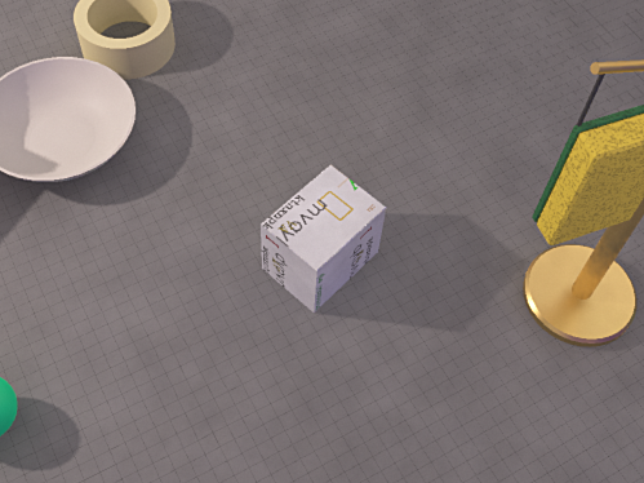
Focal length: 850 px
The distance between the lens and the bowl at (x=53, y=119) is 900 mm.
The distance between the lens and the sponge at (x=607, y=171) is 544 mm.
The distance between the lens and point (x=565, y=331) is 785 mm.
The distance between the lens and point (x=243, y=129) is 908 mm.
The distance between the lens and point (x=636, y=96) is 957 mm.
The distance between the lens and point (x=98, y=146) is 883 mm.
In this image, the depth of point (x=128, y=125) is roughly 864 mm.
